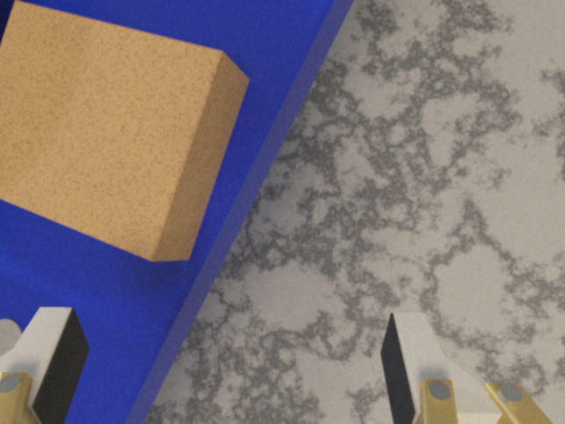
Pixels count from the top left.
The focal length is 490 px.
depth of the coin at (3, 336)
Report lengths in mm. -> about 254 mm
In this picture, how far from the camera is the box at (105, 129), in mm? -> about 208 mm
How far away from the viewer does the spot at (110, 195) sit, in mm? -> about 205 mm
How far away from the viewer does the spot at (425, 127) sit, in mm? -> about 815 mm
